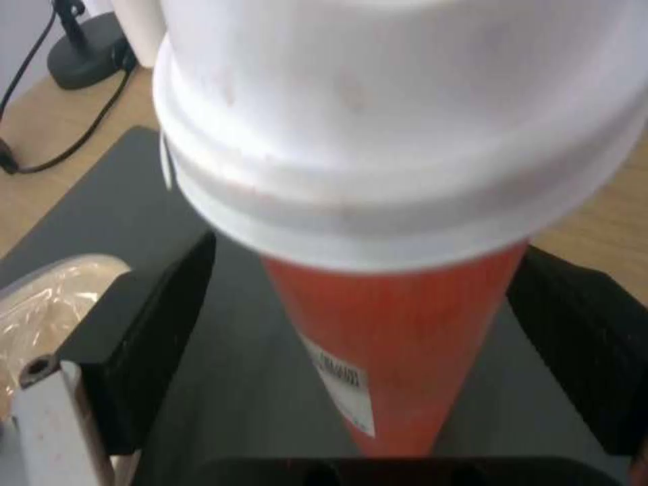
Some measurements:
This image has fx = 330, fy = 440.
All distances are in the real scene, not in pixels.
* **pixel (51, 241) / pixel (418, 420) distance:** 37.9 cm
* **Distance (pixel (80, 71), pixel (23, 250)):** 25.7 cm
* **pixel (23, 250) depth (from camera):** 32.7 cm
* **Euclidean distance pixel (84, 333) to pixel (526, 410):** 21.0 cm
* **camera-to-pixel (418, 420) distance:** 11.0 cm
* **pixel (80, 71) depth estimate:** 48.1 cm
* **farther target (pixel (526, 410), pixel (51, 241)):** Pixel (51, 241)
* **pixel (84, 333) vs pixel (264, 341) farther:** Pixel (264, 341)
